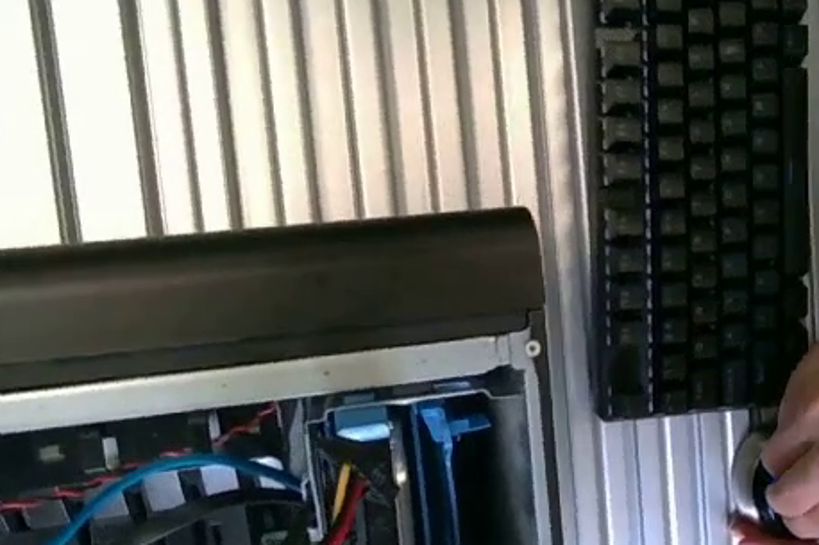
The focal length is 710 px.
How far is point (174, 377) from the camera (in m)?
0.196
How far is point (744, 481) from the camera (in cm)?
41.3
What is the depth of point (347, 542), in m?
0.226
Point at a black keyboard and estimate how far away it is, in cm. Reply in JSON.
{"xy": [700, 204], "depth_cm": 37.3}
